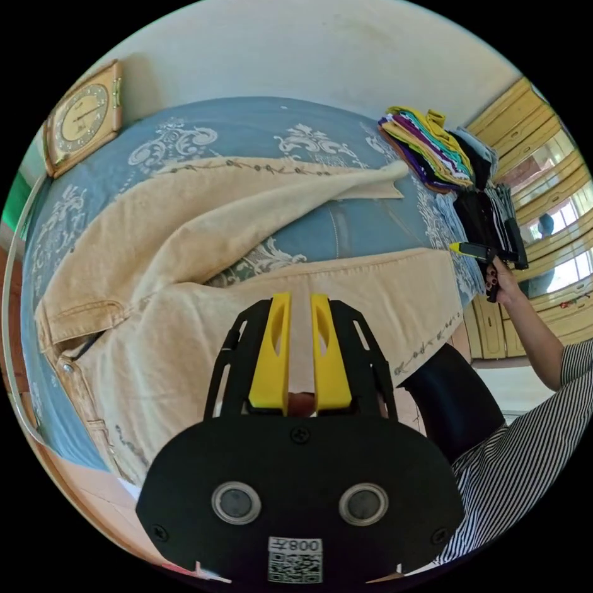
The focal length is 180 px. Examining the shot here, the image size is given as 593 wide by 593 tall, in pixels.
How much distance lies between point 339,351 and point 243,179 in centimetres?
33.3

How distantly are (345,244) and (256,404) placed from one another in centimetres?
31.6

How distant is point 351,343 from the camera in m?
0.083

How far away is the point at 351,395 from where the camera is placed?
2.44 inches

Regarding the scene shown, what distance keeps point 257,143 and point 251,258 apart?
328mm

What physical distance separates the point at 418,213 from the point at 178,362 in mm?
669

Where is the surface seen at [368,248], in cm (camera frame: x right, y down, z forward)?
(14.5, -9.8, 33.7)

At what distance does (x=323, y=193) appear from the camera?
286 millimetres

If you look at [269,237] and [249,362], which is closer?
[249,362]

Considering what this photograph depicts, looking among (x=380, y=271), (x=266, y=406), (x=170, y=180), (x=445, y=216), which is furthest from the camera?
(x=445, y=216)

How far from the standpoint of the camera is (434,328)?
32.6cm

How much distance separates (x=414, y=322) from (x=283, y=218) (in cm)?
32.0

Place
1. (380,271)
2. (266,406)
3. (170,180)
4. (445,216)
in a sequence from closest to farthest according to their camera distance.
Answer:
(266,406) → (170,180) → (380,271) → (445,216)

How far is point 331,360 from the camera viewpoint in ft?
0.248

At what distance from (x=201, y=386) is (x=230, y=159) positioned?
0.362 meters

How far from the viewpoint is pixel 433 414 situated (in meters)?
0.279

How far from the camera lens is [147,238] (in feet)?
0.666

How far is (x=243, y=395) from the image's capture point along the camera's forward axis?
0.204 feet

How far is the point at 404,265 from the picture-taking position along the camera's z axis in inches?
13.59

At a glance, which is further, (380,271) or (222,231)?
(380,271)

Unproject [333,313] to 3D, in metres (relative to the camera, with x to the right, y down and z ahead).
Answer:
(0.021, 0.010, 0.101)

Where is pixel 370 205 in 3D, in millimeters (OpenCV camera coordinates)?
(176, -221, 374)

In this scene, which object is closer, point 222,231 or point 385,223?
point 222,231
